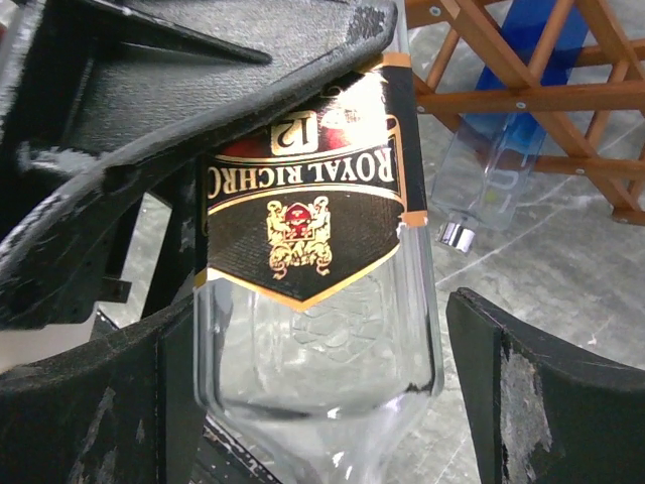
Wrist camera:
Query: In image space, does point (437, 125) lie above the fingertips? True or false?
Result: true
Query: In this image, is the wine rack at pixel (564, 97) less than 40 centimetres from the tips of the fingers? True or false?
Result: true
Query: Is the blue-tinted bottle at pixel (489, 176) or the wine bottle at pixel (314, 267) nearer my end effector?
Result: the wine bottle
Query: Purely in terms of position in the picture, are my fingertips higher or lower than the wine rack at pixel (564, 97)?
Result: lower
